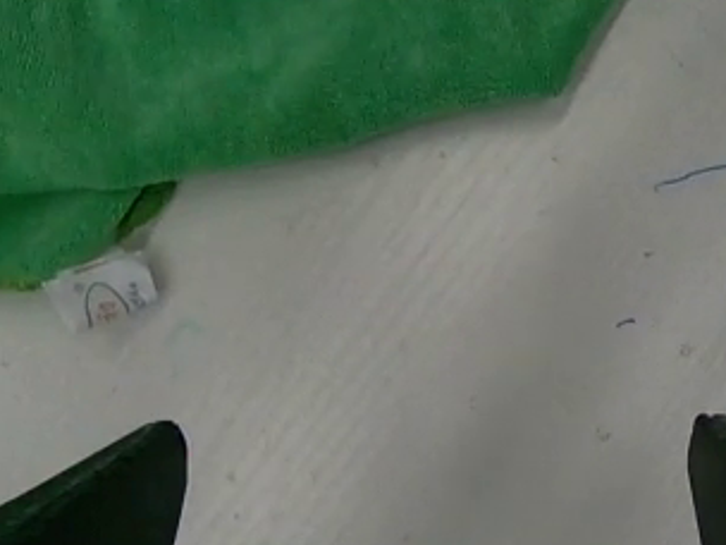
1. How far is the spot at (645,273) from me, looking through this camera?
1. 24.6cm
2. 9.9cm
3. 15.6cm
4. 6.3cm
1
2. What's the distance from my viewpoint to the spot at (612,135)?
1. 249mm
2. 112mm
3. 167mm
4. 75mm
1
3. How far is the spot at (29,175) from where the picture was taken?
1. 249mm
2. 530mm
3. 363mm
1
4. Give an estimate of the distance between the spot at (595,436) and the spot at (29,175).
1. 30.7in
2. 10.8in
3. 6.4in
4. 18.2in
3
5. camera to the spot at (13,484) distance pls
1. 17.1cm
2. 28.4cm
2
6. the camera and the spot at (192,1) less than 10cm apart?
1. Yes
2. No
2
